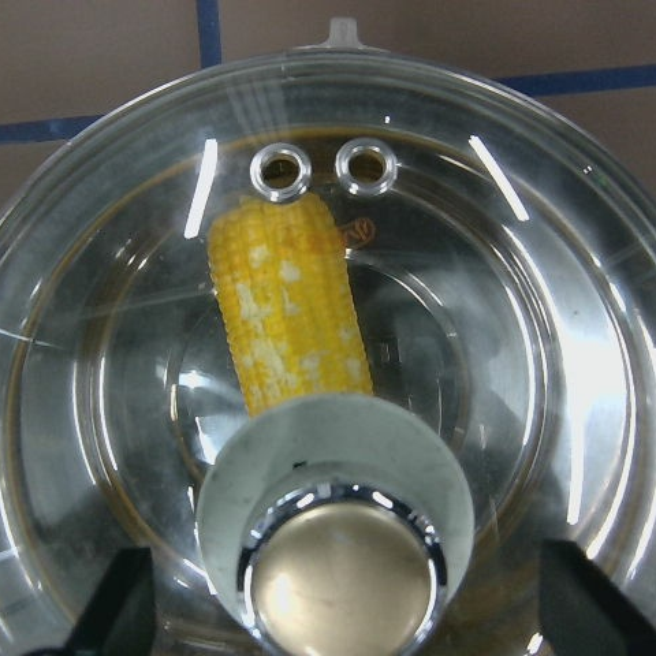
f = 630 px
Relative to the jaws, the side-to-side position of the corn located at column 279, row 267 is 1.8 centimetres to the left.
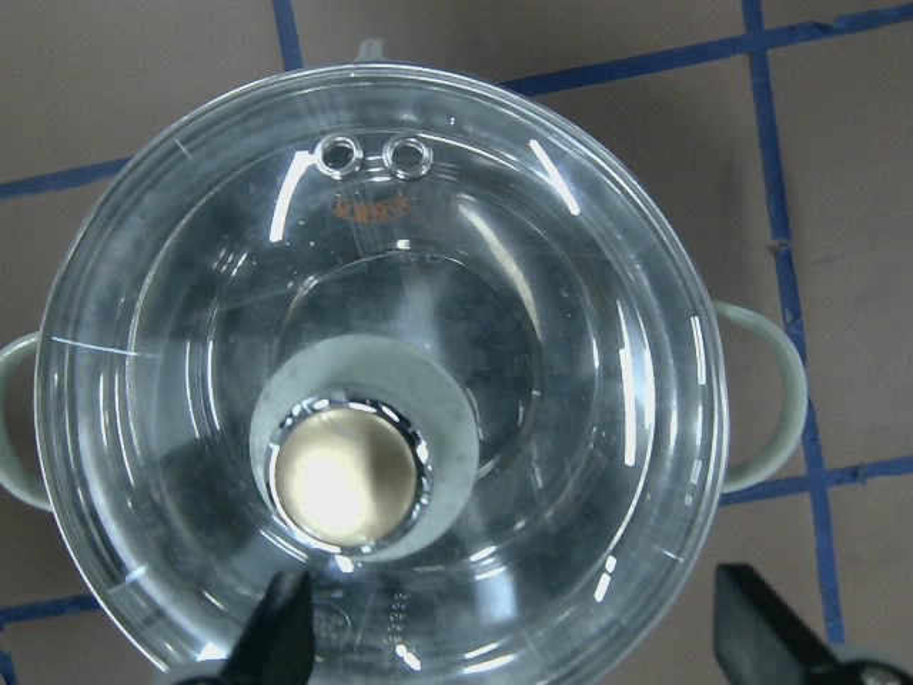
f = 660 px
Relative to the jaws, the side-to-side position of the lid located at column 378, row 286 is 5.2 centimetres to the left.
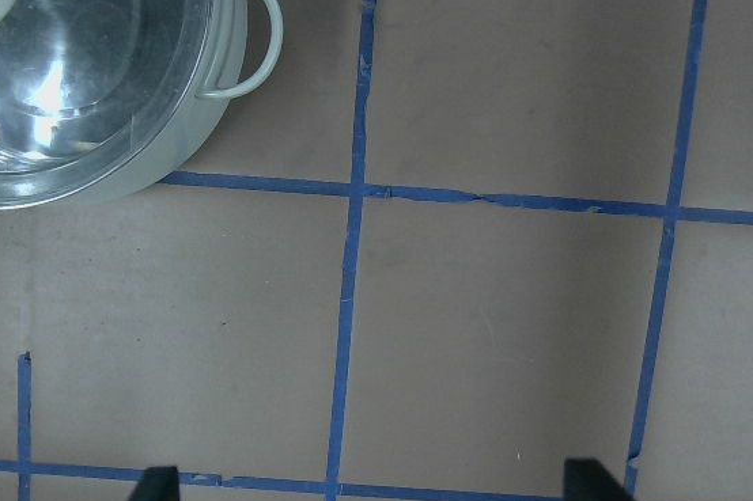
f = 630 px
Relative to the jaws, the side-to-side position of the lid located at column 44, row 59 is 16.8 centimetres to the left.
